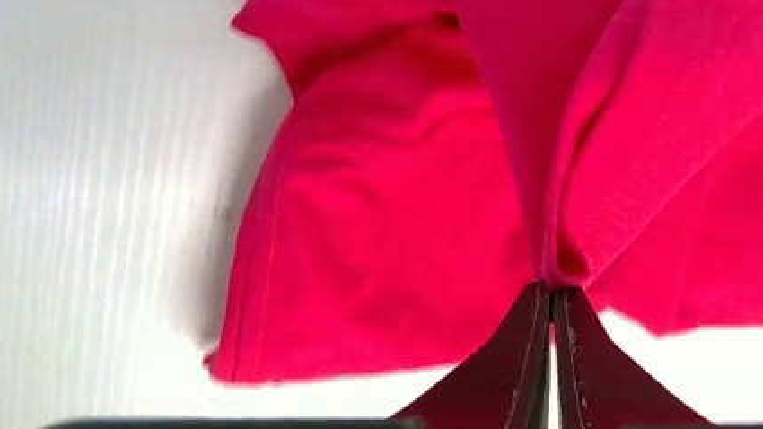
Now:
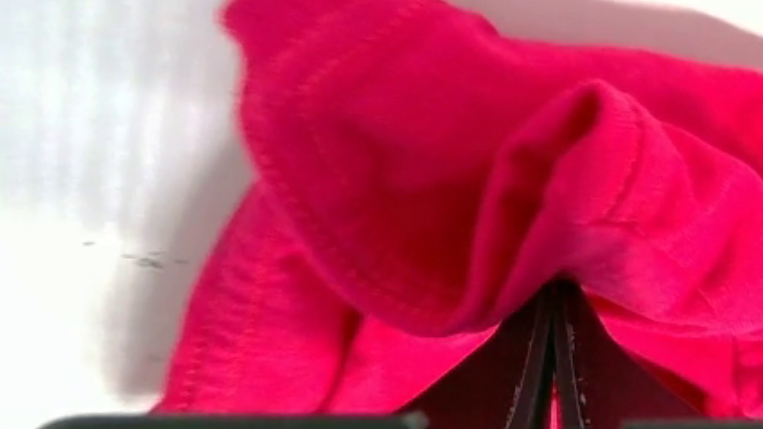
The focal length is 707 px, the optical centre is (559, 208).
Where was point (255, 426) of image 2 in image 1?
on the gripper
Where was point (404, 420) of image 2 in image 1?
on the gripper
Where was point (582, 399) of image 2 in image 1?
on the gripper
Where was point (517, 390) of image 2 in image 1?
on the gripper
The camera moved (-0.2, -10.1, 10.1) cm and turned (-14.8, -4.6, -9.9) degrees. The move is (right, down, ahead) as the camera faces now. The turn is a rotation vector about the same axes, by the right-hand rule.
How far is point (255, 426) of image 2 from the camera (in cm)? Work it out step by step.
In image 1: it moves with the camera, so can't triangulate
Depth by eye ~ 3.4 cm
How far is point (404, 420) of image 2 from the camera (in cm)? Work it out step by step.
In image 1: it moves with the camera, so can't triangulate
Depth by eye ~ 3.4 cm
